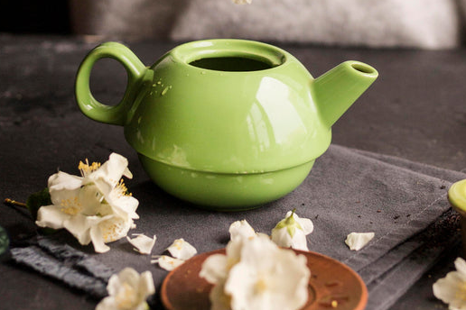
Work out how far the gray linen cloth at pixel column 321, row 202 is from the camera's viewpoint. Use cm. No need to be exact. Leave out the unit. 75
